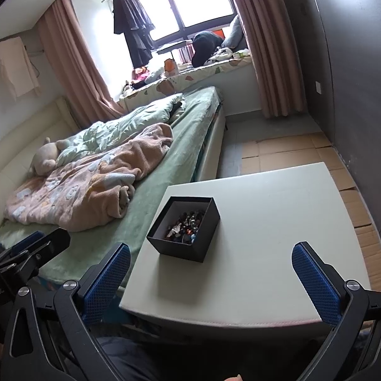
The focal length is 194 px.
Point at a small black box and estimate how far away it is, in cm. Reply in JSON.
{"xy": [199, 240], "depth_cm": 32.8}
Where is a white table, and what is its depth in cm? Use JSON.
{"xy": [271, 224], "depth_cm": 35.6}
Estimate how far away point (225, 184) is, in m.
0.490
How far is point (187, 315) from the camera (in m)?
0.260
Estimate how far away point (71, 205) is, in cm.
55.2
